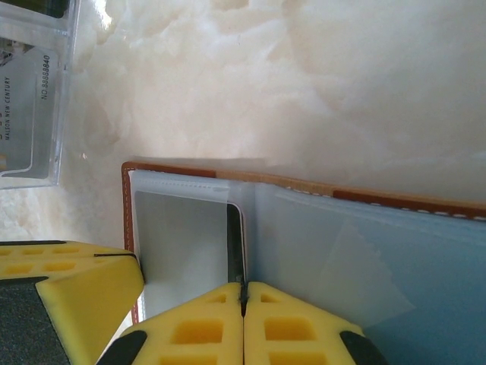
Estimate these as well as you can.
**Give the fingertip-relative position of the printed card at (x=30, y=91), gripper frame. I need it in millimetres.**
116 left, 48 up, 100 forward

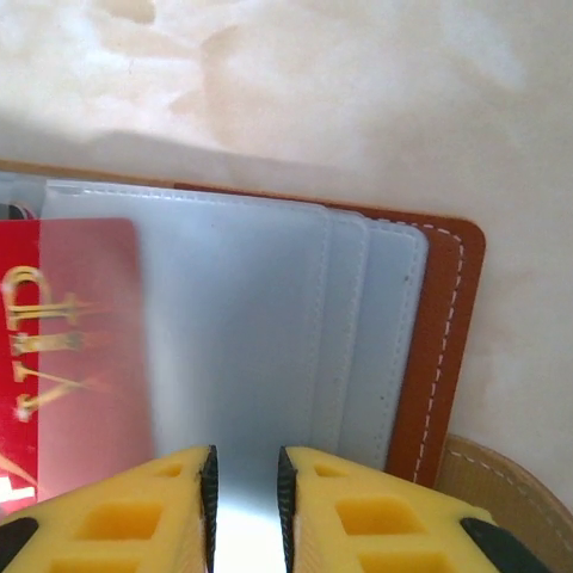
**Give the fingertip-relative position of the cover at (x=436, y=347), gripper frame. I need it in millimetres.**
34 right, 26 up, 4 forward

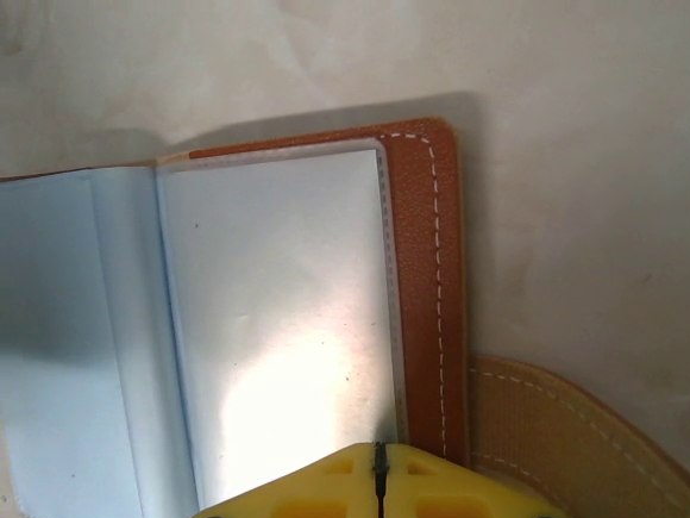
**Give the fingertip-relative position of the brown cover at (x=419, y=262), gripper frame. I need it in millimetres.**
6 right, 41 up, 7 forward

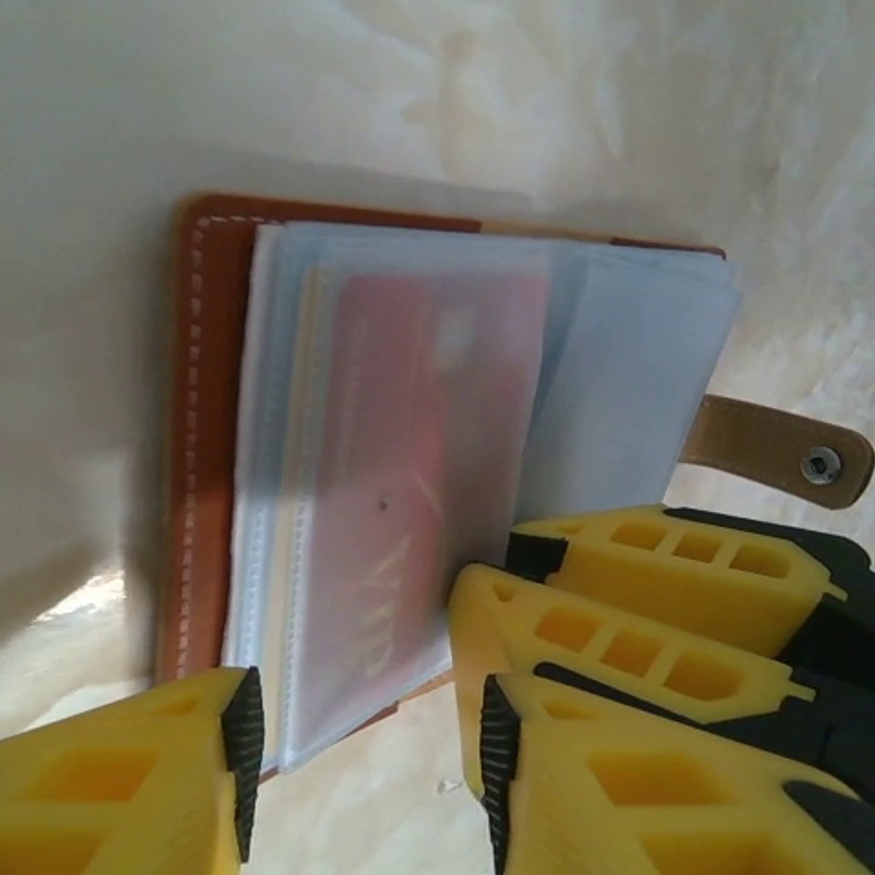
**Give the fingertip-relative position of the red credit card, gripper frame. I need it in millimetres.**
7 right, 22 up, 42 forward

